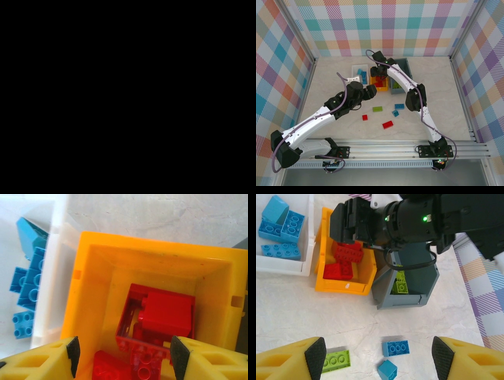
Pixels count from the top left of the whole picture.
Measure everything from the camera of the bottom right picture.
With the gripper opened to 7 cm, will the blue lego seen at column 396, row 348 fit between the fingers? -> yes
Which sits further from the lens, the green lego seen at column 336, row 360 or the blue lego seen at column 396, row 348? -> the blue lego
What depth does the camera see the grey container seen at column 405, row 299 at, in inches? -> about 14.9 in
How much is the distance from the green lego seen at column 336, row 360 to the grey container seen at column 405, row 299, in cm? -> about 20.5 cm
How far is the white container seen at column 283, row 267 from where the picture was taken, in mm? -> about 278 mm
